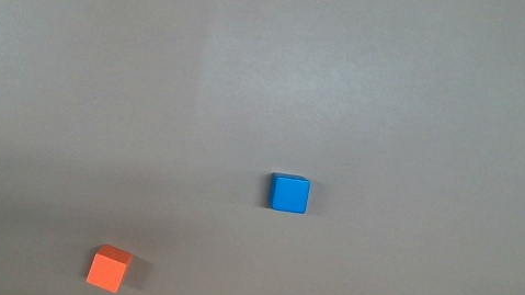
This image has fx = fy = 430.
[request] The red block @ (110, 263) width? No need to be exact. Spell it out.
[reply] five centimetres
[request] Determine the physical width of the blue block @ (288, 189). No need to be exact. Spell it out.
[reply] five centimetres
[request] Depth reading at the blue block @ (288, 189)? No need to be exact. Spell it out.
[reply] sixty-one centimetres
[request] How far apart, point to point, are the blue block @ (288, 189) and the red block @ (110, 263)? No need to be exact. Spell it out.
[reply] twenty-nine centimetres
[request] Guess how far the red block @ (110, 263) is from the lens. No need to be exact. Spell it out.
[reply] sixty-four centimetres
